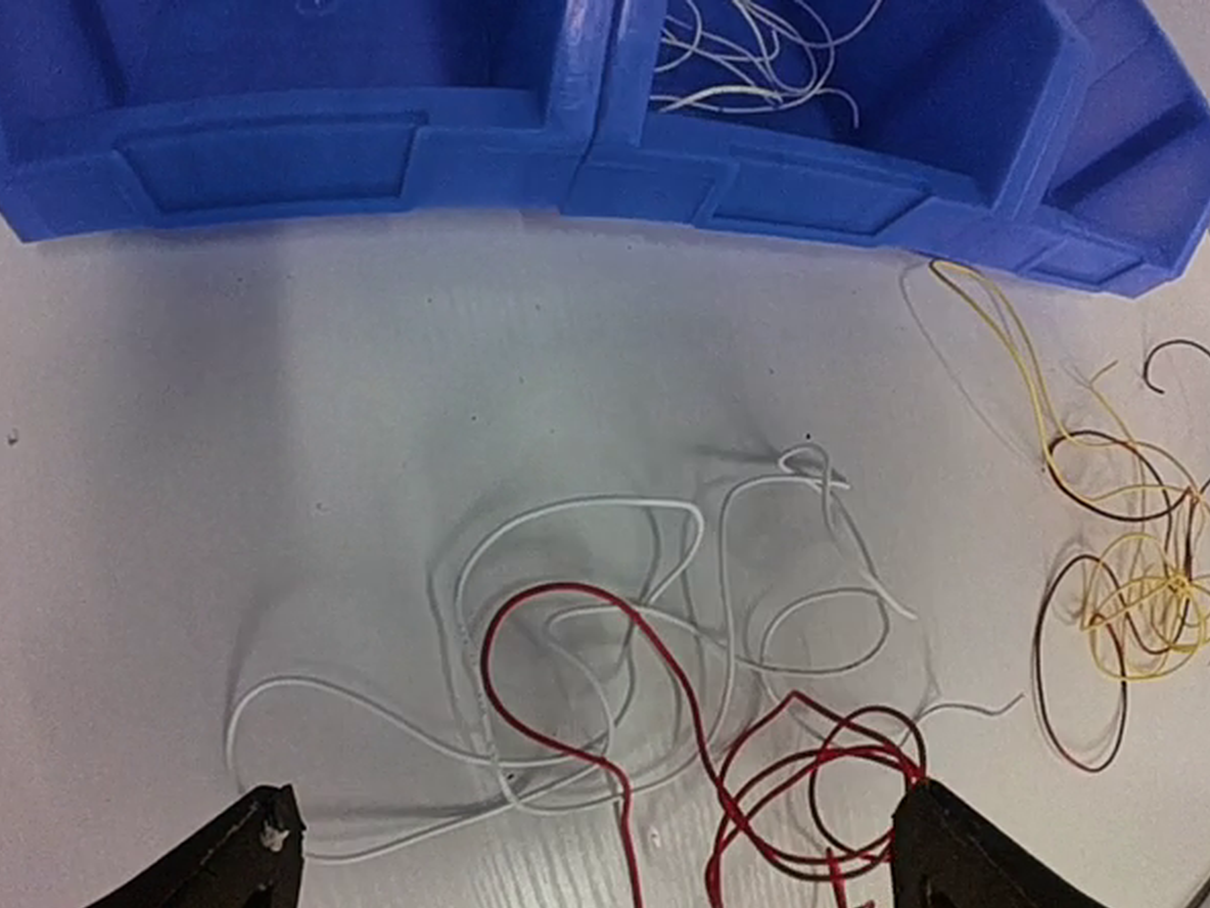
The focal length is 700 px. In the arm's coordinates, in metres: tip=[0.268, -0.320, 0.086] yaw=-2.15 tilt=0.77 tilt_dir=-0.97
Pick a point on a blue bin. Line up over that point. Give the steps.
Blue bin: pixel (115, 113)
Going straight down, the gripper lands at: (487, 762)
Error right in the image ≈ -0.108 m
Error up in the image ≈ 0.138 m
Image right, in the arm's axes = (cos(yaw), sin(yaw)) = (cos(-2.15), sin(-2.15)) = (-0.547, -0.837)
Image up, in the arm's axes = (-sin(yaw), cos(yaw)) = (0.837, -0.547)
Move = error right × image right + error up × image up = -0.108 × (-0.547, -0.837) + 0.138 × (0.837, -0.547) = (0.175, 0.015) m
Target = tip + move = (0.268, -0.320) + (0.175, 0.015) = (0.443, -0.305) m
Distance to move = √(0.175² + 0.015²) = 0.176 m
Lined up already (within 0.02 m)? 0.176 ≥ 0.02, so no
